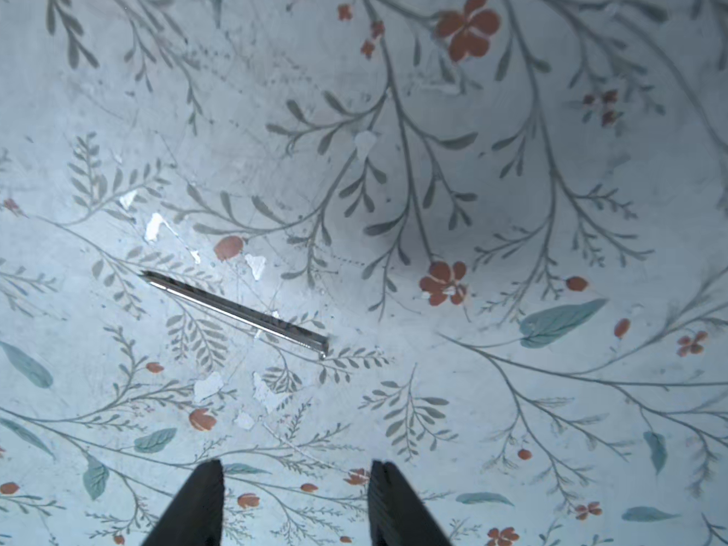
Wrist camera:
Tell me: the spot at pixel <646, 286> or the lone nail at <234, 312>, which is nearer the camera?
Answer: lone nail at <234, 312>
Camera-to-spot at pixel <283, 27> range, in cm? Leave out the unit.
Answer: 10.0
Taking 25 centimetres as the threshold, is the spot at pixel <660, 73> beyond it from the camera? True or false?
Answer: false
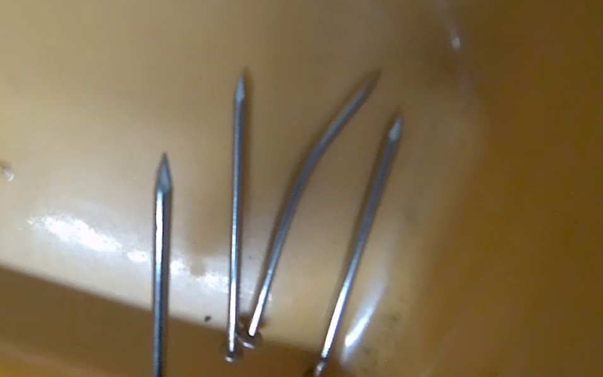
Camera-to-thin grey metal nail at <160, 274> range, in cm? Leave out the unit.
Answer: 11.5
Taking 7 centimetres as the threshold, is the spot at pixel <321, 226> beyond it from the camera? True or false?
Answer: true
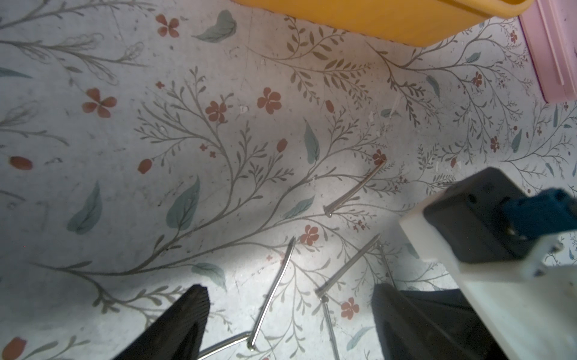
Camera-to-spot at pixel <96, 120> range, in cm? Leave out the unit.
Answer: 10.5
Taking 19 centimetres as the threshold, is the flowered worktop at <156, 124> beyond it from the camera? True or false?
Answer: false
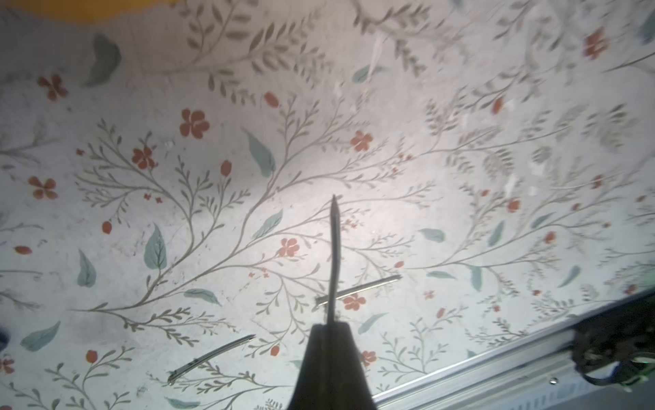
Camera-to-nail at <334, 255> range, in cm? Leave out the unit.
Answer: 17.6
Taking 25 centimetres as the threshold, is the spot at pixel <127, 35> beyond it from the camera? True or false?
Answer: false
